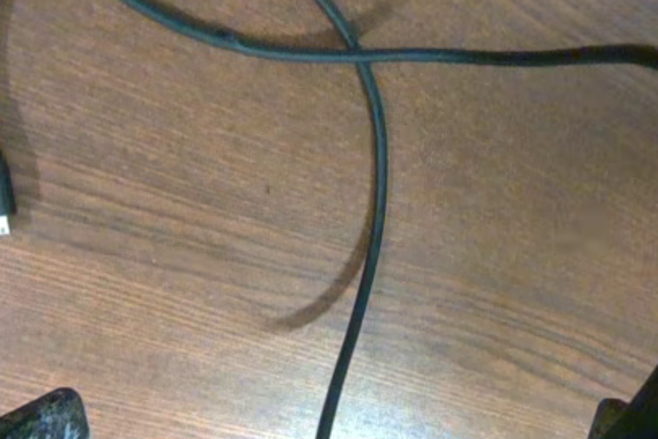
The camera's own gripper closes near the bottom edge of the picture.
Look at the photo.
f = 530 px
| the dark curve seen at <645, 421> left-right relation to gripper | right |
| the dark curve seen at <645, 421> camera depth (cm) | 7.9 |
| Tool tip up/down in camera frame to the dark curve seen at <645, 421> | up |
